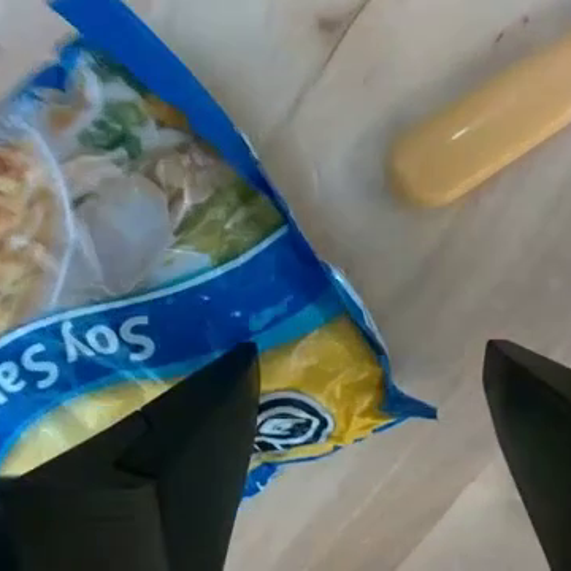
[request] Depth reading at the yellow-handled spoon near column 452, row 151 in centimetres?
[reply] 12 cm
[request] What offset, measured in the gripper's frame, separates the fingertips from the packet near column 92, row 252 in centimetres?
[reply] 6 cm left, 2 cm up, 1 cm forward
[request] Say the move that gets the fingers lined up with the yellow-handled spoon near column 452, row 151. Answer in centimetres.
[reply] 2 cm right, 4 cm up
